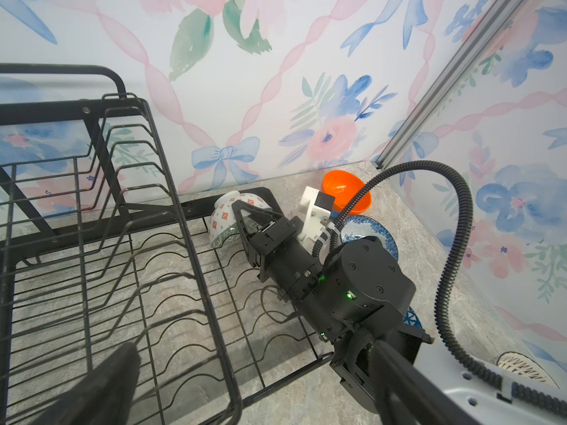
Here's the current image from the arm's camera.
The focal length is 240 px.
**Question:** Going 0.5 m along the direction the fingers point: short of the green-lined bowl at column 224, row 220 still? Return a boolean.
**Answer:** False

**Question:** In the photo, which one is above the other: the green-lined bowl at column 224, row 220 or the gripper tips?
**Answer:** The green-lined bowl at column 224, row 220

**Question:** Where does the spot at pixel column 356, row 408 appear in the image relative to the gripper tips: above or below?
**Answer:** Below

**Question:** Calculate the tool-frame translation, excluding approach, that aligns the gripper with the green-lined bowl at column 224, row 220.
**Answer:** 4.1 cm to the left, 7.3 cm down

